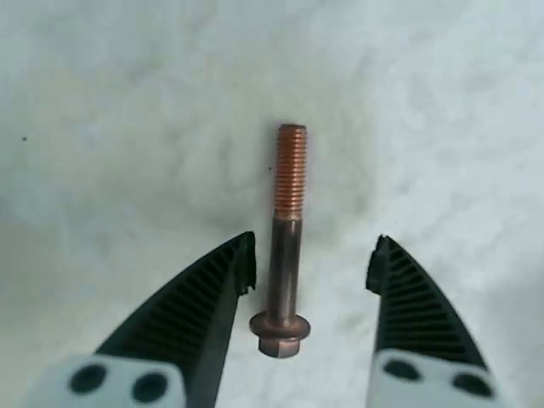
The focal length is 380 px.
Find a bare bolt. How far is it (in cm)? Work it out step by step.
Position in the image: (286, 246)
Opposite edges: (280, 127), (280, 357)
Size in the image = 357 - 127 = 230 px
Physical size: about 7.8 cm
Distance = focal length * physical size / size in the image = 380 * 7.8 / 230 = 12.9 cm
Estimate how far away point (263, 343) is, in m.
0.131
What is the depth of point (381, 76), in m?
0.134
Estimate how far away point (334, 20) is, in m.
0.130
